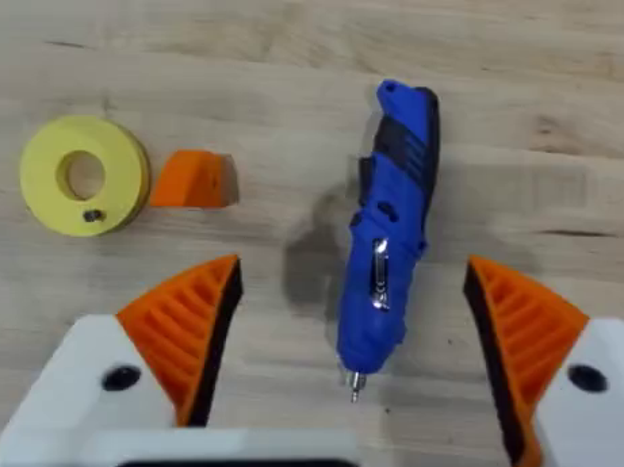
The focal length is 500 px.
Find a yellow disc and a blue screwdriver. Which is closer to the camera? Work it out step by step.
Yellow disc: at (84, 175), depth ≈ 37.3 cm
Blue screwdriver: at (390, 232), depth ≈ 33.3 cm
Depths: 33.3 < 37.3
Closer: blue screwdriver
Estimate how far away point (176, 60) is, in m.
0.370
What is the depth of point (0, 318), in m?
0.382
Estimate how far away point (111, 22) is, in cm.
36.9
